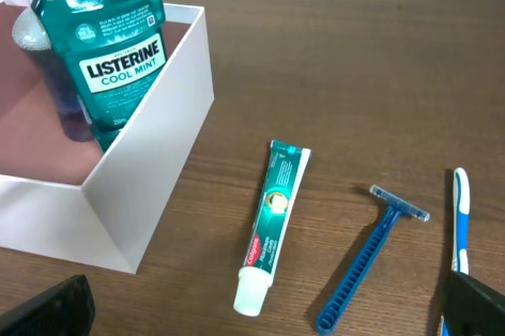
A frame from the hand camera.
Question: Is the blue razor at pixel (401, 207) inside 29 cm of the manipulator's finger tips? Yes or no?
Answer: Yes

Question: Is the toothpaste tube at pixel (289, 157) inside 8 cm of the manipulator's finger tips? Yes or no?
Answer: No

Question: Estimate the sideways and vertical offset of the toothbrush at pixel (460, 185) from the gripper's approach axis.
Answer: 15.4 cm to the right, then 5.2 cm down

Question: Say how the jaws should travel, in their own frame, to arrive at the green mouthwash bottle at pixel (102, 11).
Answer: 9.4 cm to the left, then 7.0 cm up, then 15.3 cm forward

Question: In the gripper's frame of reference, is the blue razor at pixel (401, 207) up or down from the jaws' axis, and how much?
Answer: 6.1 cm down

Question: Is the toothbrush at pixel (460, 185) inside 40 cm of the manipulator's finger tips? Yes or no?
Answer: Yes

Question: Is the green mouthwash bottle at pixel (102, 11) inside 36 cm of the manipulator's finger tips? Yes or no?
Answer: Yes

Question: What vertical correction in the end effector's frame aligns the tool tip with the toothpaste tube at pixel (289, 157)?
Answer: 4.0 cm down

